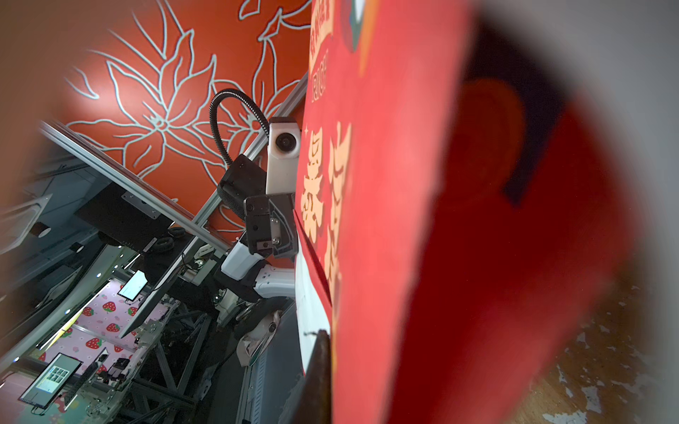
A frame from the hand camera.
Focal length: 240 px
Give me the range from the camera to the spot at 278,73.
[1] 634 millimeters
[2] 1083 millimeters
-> 1
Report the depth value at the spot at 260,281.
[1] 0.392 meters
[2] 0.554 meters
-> 2
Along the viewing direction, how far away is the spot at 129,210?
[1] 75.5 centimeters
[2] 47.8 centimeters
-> 1
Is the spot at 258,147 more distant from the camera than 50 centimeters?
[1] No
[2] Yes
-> 2
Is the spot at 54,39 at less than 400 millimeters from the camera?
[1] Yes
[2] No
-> 2
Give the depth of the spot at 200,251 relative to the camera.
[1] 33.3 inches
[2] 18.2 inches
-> 1
